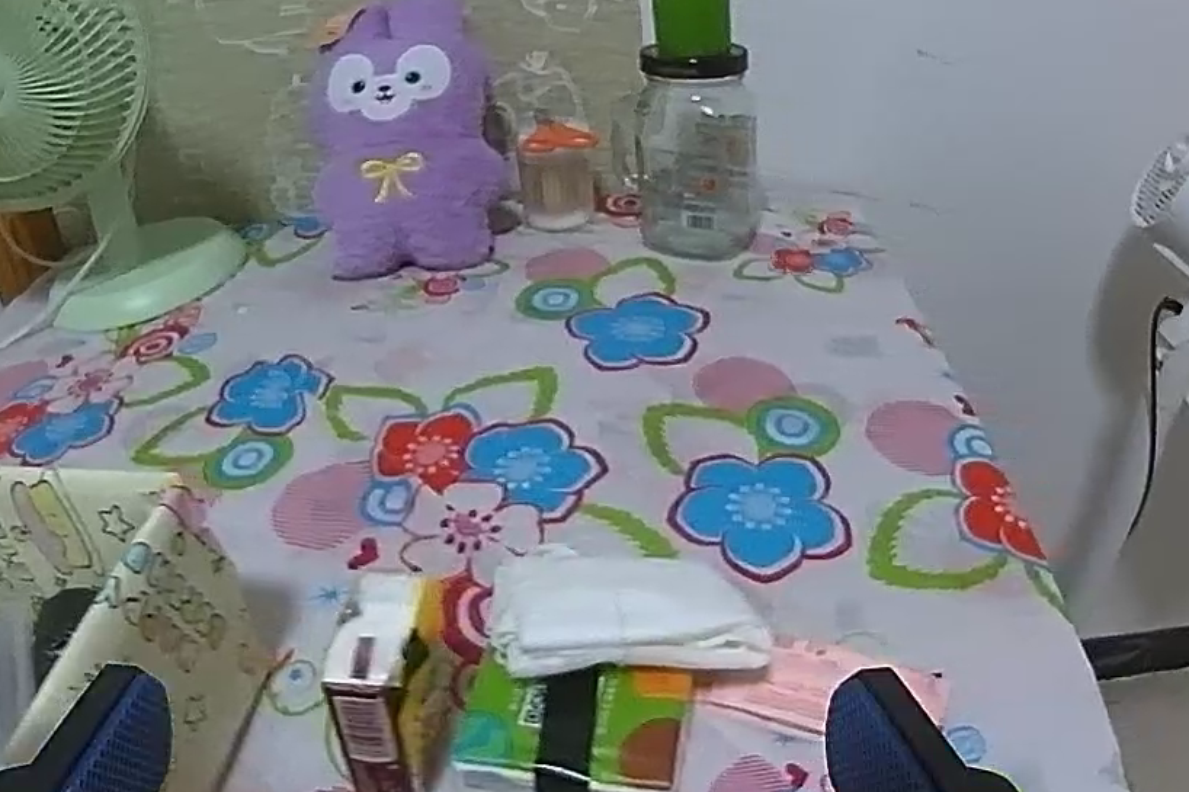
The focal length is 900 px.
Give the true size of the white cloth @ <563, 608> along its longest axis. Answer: ~8.8 cm.
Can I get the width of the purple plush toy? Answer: ~11.3 cm.
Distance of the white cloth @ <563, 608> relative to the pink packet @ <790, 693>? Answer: ~8.7 cm.
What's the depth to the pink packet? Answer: ~29.0 cm.
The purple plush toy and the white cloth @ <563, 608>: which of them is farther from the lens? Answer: The purple plush toy.
